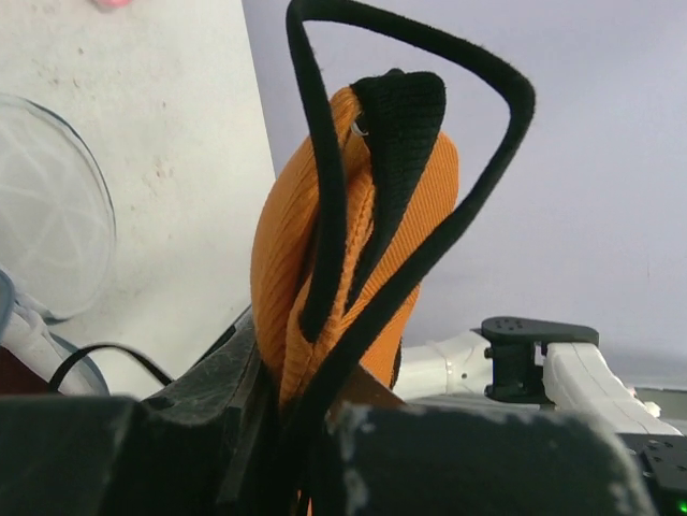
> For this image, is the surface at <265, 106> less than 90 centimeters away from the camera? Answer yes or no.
yes
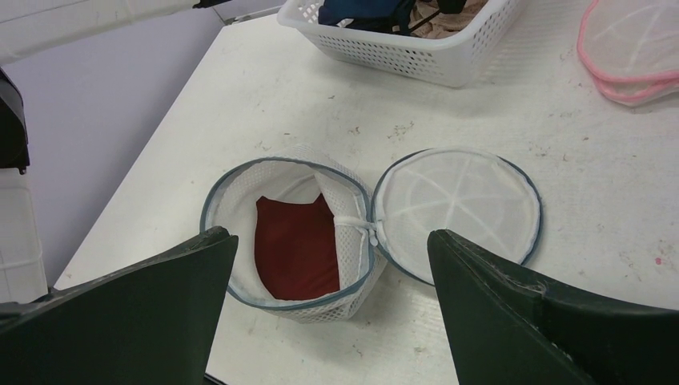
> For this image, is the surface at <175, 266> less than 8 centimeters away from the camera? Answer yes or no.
no
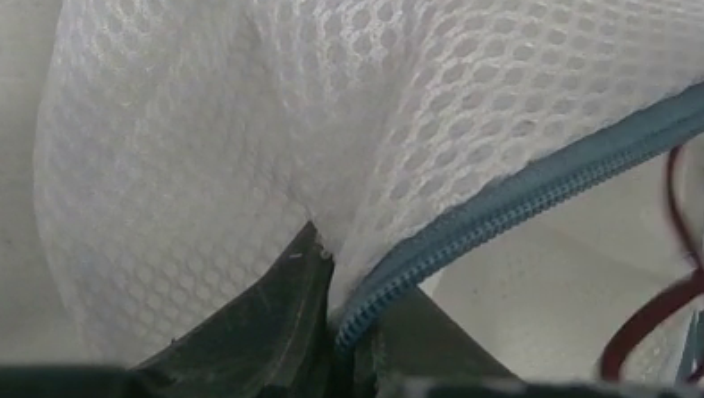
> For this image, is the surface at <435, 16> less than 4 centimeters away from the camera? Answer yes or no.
no
